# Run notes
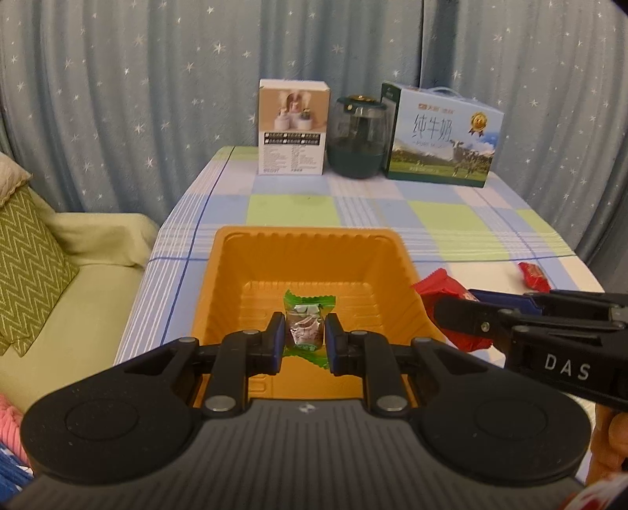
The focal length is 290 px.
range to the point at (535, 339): 8.6 centimetres.
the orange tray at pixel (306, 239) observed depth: 33.6 centimetres.
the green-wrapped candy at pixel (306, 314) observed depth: 14.5 centimetres.
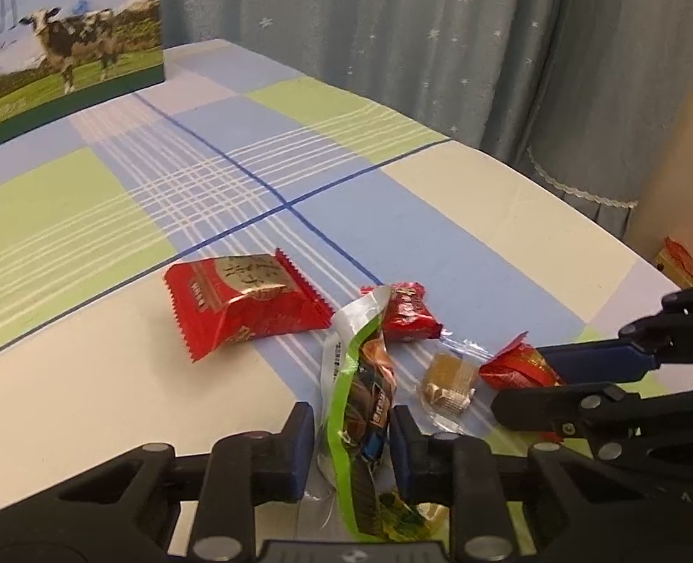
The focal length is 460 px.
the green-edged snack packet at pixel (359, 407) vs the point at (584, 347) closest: The green-edged snack packet at pixel (359, 407).
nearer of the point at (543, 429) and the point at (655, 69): The point at (543, 429).
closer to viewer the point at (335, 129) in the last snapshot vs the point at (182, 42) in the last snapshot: The point at (335, 129) in the last snapshot.
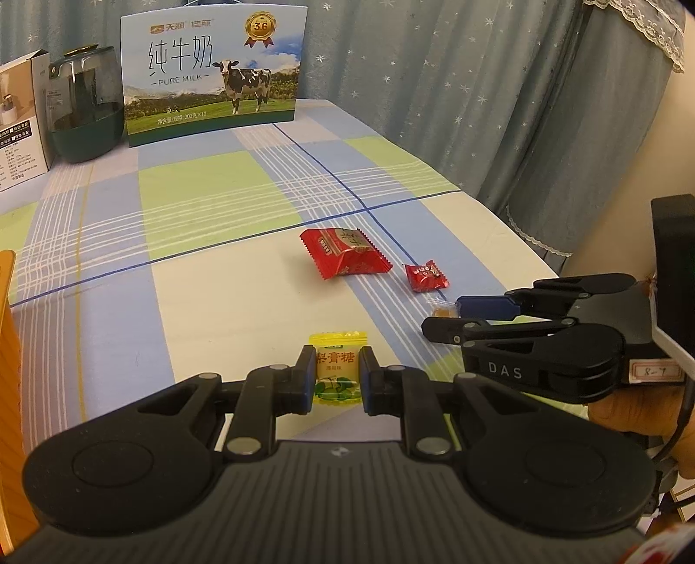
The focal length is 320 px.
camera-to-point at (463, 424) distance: 8.0 centimetres.
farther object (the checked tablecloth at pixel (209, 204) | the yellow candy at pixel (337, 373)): The checked tablecloth.
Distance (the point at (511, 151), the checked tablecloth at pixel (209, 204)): 124.9 centimetres.
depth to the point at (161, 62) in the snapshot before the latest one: 41.3 centimetres.
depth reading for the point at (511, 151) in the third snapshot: 112.9 centimetres.
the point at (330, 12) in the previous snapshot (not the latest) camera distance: 71.2 centimetres.
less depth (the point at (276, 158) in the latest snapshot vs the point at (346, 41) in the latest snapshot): The point at (276, 158) in the latest snapshot.
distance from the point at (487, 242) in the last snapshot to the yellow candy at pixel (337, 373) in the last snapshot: 27.6 centimetres.
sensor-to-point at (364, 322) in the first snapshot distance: 32.0 centimetres.
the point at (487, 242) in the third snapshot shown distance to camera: 34.3 centimetres.
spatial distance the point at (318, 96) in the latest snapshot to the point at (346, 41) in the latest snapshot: 15.8 centimetres.
